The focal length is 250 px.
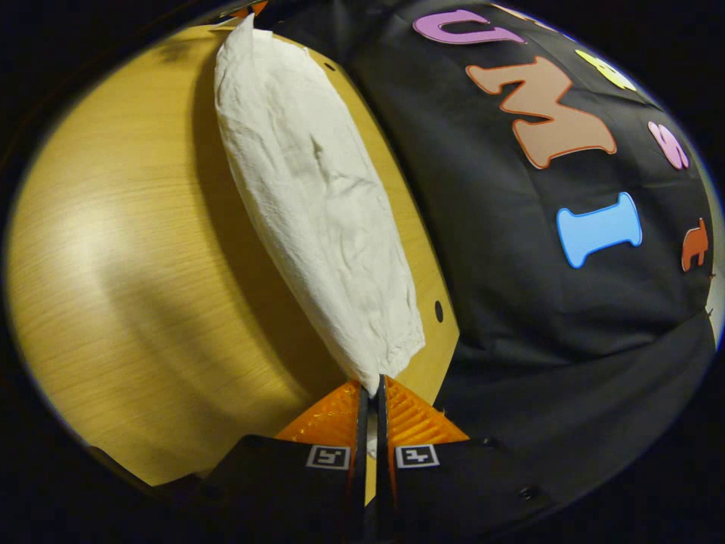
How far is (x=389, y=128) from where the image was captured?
0.581m

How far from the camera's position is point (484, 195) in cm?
50.6

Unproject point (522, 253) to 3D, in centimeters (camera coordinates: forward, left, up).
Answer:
(51.0, -39.8, 5.5)

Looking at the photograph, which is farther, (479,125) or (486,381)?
(486,381)

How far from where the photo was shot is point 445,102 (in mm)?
458

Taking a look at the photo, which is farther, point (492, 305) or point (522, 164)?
point (492, 305)

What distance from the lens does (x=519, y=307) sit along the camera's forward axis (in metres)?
0.566

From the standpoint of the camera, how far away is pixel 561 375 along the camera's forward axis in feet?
1.778

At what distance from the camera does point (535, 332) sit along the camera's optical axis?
57.8cm

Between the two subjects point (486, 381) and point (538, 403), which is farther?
point (486, 381)

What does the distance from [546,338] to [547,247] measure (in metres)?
0.332

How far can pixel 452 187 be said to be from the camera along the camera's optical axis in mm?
543

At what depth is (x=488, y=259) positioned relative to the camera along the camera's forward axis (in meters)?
0.563

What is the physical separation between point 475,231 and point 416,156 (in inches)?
10.72

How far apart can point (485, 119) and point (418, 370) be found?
2.162 feet

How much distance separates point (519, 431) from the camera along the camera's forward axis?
1.540 feet

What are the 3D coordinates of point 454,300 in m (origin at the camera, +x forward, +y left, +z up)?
(0.667, -0.268, -0.093)

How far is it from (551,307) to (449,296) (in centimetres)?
31.3

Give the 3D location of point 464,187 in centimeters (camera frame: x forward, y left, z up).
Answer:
(52.5, -24.7, 23.7)

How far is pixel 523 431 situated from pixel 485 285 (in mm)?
555

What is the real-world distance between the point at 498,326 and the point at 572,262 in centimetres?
30.7
